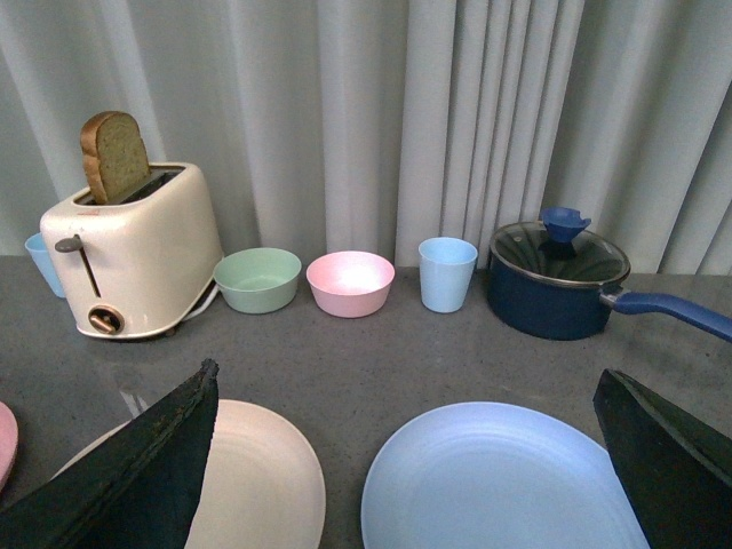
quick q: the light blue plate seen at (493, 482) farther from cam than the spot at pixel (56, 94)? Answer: no
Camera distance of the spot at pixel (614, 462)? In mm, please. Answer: The depth is 93 millimeters.
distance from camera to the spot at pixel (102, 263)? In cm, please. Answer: I'd estimate 47.5 centimeters.
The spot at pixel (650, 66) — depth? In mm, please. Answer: It's 566 millimeters away.
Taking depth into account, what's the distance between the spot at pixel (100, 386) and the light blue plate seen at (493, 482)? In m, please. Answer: Around 0.409 meters, point to point.
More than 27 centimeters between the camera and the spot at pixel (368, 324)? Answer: yes
